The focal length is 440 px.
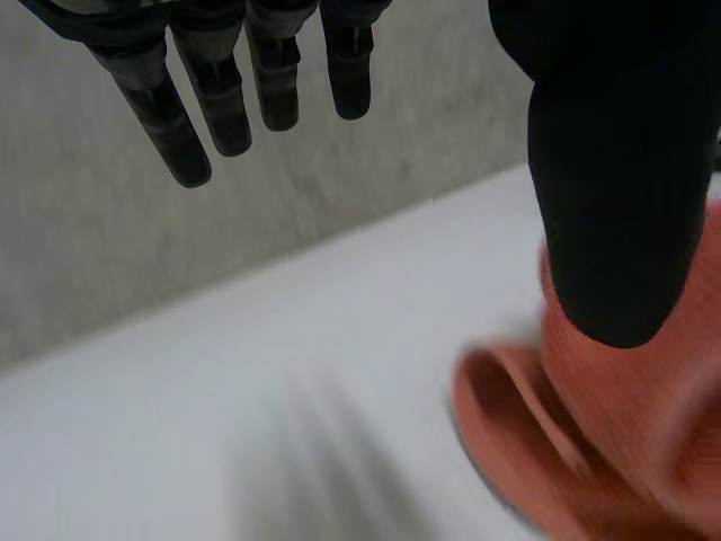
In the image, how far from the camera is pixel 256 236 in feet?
2.409

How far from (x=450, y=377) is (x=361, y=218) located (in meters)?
0.497

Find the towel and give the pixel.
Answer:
(597, 462)

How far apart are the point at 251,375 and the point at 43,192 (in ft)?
1.466

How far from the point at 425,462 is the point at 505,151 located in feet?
2.424

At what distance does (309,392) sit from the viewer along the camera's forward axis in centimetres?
36.3

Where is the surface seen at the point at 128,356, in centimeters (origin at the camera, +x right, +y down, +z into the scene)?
(-28.9, 10.3, 54.7)

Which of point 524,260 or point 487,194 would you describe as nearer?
point 524,260

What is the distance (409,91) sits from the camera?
767 millimetres

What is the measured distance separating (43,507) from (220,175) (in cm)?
49.2

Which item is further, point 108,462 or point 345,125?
point 345,125

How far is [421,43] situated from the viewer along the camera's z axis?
2.473ft

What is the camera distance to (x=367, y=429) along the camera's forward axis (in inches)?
12.06

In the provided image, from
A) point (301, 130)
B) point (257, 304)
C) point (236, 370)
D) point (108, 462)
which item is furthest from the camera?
point (301, 130)

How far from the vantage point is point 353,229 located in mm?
794

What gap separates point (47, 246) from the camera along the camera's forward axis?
62.9cm

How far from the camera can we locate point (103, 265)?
2.168ft

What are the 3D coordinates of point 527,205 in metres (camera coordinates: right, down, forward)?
(0.238, -0.099, 0.633)
